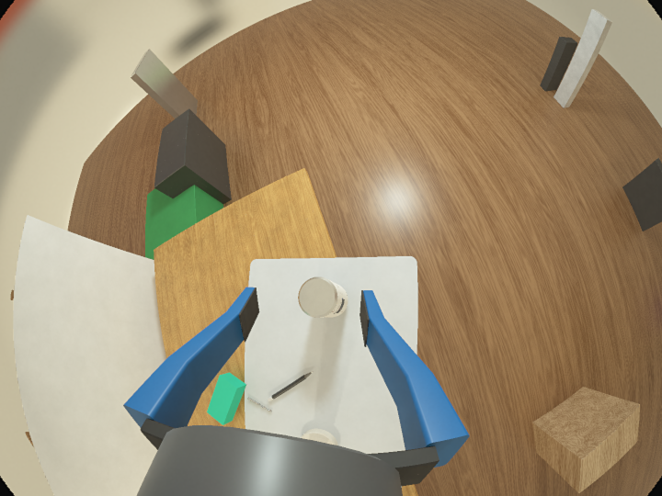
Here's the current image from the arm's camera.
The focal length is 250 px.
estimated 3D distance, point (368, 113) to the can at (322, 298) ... 1585 mm
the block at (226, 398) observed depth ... 492 mm
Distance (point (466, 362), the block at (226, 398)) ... 1123 mm
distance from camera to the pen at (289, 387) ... 498 mm
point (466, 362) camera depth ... 1056 mm
